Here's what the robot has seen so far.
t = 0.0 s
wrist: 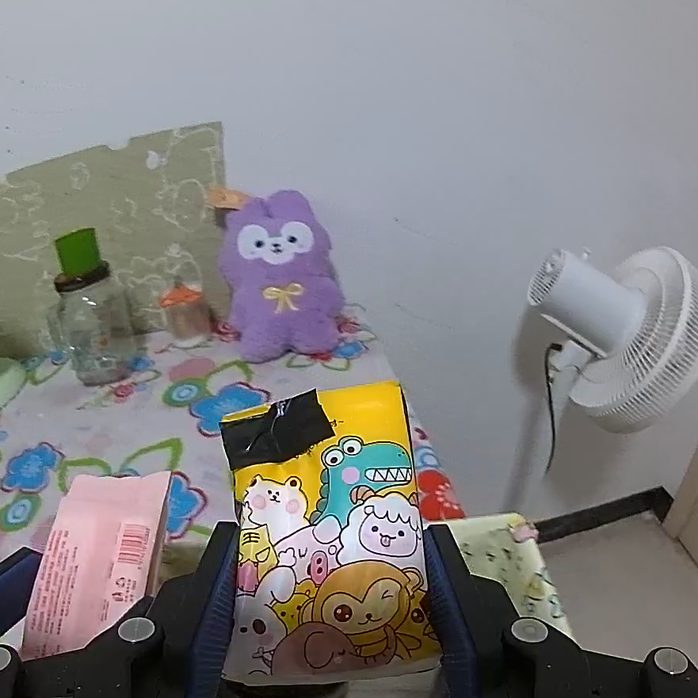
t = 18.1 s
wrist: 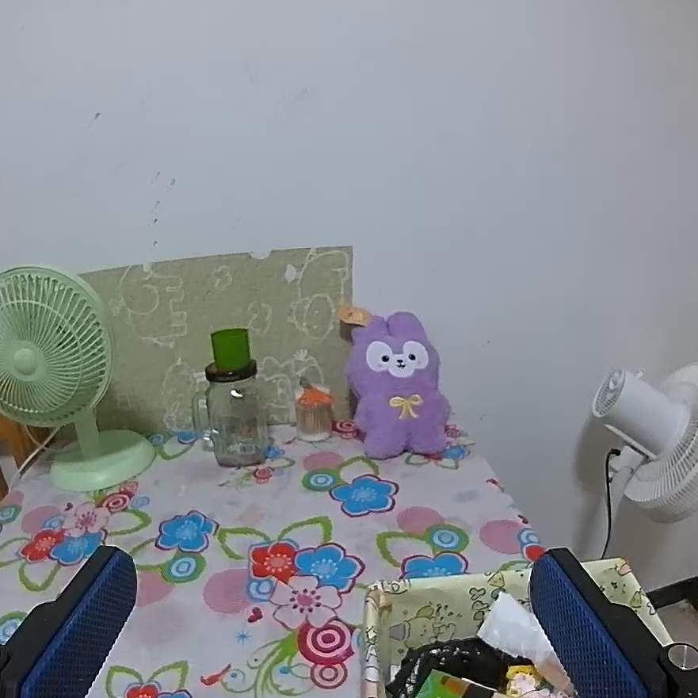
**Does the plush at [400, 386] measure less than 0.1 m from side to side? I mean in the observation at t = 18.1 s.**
no

